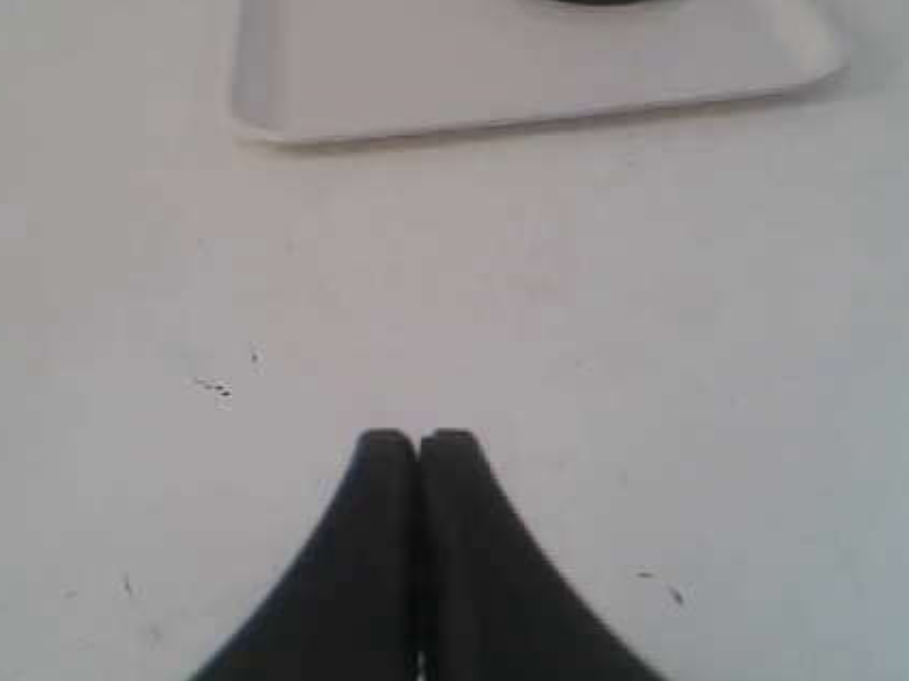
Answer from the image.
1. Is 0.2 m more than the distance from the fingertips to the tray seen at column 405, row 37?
No.
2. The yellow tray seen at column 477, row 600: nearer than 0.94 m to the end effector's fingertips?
Not in the image.
